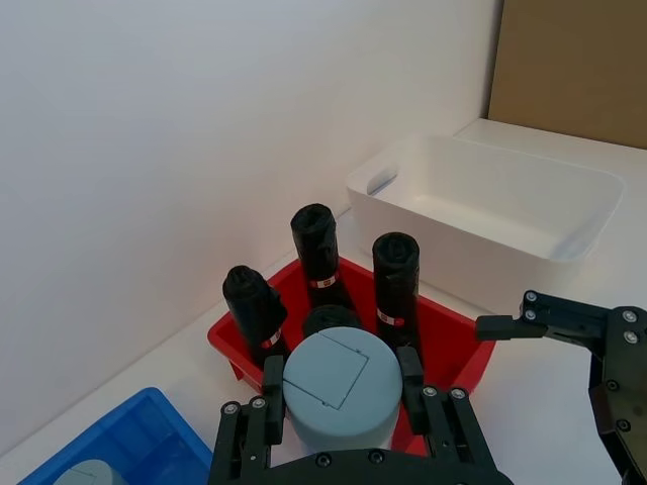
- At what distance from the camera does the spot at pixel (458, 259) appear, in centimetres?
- About 45.7 cm
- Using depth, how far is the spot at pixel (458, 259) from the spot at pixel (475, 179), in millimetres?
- About 202 mm
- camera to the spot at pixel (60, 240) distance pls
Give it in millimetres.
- About 376 mm
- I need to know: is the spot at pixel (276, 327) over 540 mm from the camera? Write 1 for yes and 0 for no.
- 0
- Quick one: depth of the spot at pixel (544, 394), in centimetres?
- About 39.4 cm
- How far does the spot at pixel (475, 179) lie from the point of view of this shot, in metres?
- About 0.606 m
